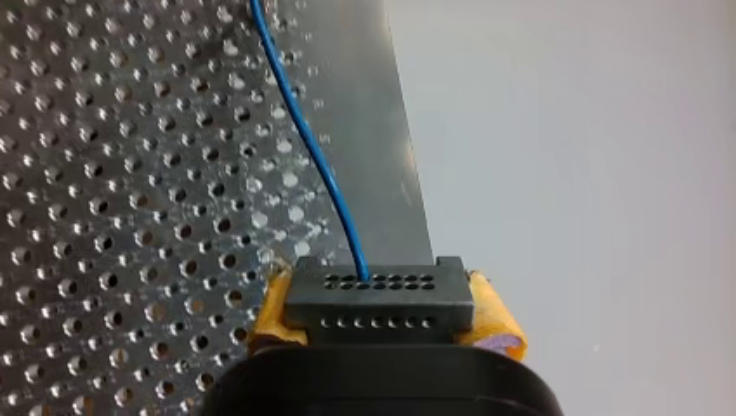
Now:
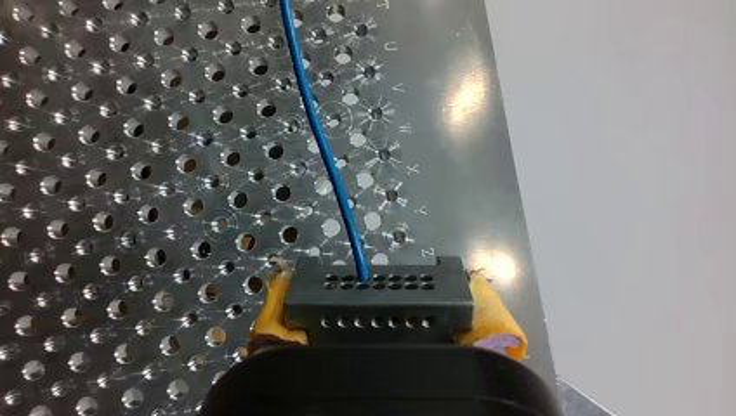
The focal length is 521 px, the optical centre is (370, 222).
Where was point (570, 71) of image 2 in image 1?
[489, 221]
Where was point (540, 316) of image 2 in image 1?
out of view
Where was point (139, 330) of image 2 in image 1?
out of view
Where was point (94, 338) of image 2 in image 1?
out of view
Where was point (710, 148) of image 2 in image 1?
[609, 284]
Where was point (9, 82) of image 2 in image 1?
out of view
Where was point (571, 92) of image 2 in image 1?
[491, 239]
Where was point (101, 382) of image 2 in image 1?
out of view
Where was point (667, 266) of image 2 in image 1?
[574, 388]
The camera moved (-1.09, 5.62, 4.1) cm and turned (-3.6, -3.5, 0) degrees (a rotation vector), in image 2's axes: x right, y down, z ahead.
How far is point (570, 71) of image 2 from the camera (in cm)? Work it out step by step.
In image 1: (489, 221)
Lens distortion: small
Without the rotation = (489, 221) rotated by (3.6, 3.5, 0) degrees = (523, 188)
Shift in y = 188 - 71 = 117 px
Pixels from centre = 188 - 222 = -34 px
Depth = (focal length · move down - pixels from centre · move ahead) / shift = (521 · 5.62 - (-34) · 4.1) / 117 = (2928.02 - (-139.4)) / 117 = 3067.42 / 117 = 26.2 cm
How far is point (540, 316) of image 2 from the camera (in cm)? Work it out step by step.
In image 1: out of view, so can't triangulate
Estimated depth ≈ 24.8 cm
